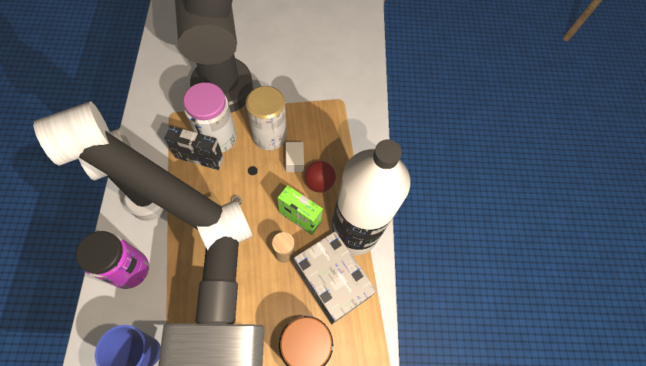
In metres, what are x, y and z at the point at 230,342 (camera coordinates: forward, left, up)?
(0.500, 0.108, -0.186)

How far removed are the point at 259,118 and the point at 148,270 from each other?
1.041ft

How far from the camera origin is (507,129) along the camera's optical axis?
165.6 cm

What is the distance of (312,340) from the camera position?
0.598 meters

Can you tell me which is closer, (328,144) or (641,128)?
(328,144)

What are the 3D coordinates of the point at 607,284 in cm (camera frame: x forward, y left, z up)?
(143.6, -95.2, -34.1)

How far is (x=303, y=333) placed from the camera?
0.601m

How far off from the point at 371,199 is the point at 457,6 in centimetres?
167.2

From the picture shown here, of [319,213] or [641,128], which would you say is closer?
[319,213]

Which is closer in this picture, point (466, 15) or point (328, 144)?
point (328, 144)

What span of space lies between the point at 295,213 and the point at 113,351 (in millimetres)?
332

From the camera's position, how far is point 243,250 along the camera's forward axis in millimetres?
741

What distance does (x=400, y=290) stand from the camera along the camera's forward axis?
139.0 cm

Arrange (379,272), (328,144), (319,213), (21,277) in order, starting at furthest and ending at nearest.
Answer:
(21,277), (328,144), (379,272), (319,213)

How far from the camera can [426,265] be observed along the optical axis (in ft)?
4.684

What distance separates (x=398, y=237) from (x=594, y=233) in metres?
0.699

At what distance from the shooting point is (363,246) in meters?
0.696

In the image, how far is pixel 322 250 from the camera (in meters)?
0.682

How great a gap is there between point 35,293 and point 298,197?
3.616ft

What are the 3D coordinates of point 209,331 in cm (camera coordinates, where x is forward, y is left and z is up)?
(50.1, 13.3, -17.4)

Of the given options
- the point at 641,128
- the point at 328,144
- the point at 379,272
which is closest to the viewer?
the point at 379,272

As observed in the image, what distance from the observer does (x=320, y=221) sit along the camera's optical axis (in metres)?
0.755

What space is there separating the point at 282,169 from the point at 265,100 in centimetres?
14.3
